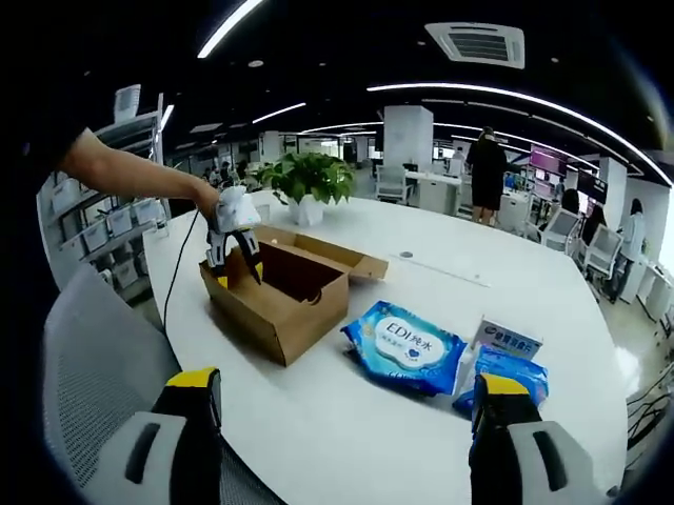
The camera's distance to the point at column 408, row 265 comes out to 22.5 inches.
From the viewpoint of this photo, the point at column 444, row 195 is 112.5 inches away.
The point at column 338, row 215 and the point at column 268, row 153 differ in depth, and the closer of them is the point at column 338, row 215.
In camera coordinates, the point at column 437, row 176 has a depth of 128.3 inches.
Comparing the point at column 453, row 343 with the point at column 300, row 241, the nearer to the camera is the point at column 453, row 343.
